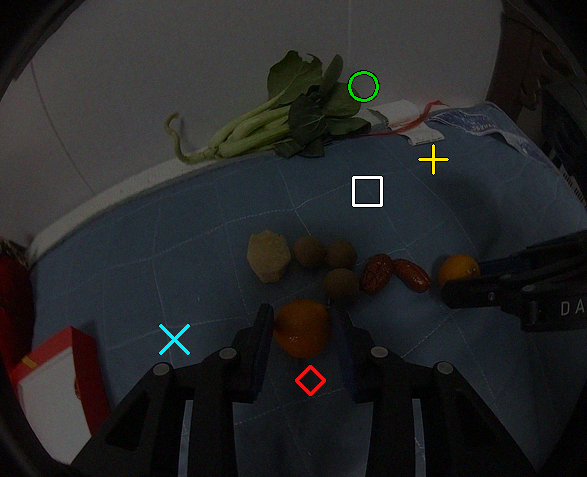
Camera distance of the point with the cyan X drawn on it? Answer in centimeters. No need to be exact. 13
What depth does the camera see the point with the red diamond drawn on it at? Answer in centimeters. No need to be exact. 12
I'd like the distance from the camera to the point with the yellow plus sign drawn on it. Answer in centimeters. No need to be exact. 21
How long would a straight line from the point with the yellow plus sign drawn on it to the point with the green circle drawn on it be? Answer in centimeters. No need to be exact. 14
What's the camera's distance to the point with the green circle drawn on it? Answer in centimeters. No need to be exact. 24
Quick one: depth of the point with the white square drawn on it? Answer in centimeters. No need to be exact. 18
